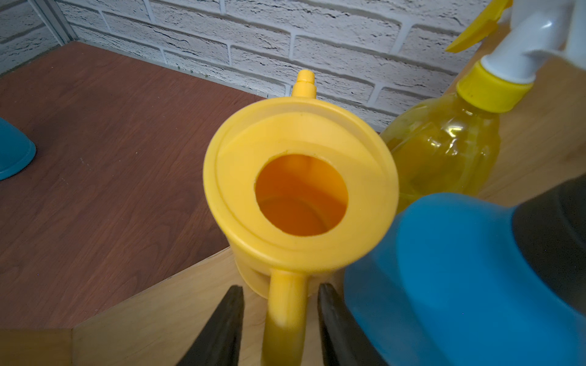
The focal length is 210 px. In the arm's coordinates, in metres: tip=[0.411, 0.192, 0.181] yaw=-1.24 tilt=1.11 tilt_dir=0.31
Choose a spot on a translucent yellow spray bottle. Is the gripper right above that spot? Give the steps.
Translucent yellow spray bottle: at (444, 151)
Going straight down, the gripper lands at: (284, 296)
Gap right in the picture: about 0.112 m
Gap up in the picture: about 0.085 m
Picture right, in the arm's axes = (cos(yaw), sin(yaw)) = (cos(-1.24), sin(-1.24)) = (0.325, -0.946)
Picture up, in the arm's axes = (-sin(yaw), cos(yaw)) = (0.946, 0.325)
Move = gap right * picture right + gap up * picture up = 0.112 * (0.325, -0.946) + 0.085 * (0.946, 0.325) = (0.117, -0.078) m
Target = tip + move = (0.411, 0.192) + (0.117, -0.078) = (0.528, 0.114) m
Distance to move = sqrt(0.117^2 + (-0.078)^2) = 0.141 m
Lined up (within 0.02 m)? 0.141 >= 0.02, so no
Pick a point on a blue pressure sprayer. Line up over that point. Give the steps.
Blue pressure sprayer: at (444, 269)
Going straight down, the gripper lands at: (284, 296)
Gap right in the picture: about 0.068 m
Gap up in the picture: about 0.008 m
Picture right, in the arm's axes = (cos(yaw), sin(yaw)) = (cos(-1.24), sin(-1.24)) = (0.325, -0.946)
Picture up, in the arm's axes = (-sin(yaw), cos(yaw)) = (0.946, 0.325)
Move = gap right * picture right + gap up * picture up = 0.068 * (0.325, -0.946) + 0.008 * (0.946, 0.325) = (0.030, -0.062) m
Target = tip + move = (0.411, 0.192) + (0.030, -0.062) = (0.441, 0.130) m
Distance to move = sqrt(0.030^2 + (-0.062)^2) = 0.069 m
Lined up before the move (within 0.02 m)? 0.069 >= 0.02, so no
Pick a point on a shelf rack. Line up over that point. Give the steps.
Shelf rack: at (159, 310)
Going straight down, the gripper lands at: (284, 296)
Gap right in the picture: about -0.098 m
Gap up in the picture: about 0.005 m (as if seen from straight overhead; perspective puts the point's pixel below the landing spot)
Picture right, in the arm's axes = (cos(yaw), sin(yaw)) = (cos(-1.24), sin(-1.24)) = (0.325, -0.946)
Picture up, in the arm's axes = (-sin(yaw), cos(yaw)) = (0.946, 0.325)
Move = gap right * picture right + gap up * picture up = -0.098 * (0.325, -0.946) + 0.005 * (0.946, 0.325) = (-0.027, 0.094) m
Target = tip + move = (0.411, 0.192) + (-0.027, 0.094) = (0.384, 0.286) m
Distance to move = sqrt((-0.027)^2 + 0.094^2) = 0.098 m
Lined up before the move (within 0.02 m)? 0.098 >= 0.02, so no
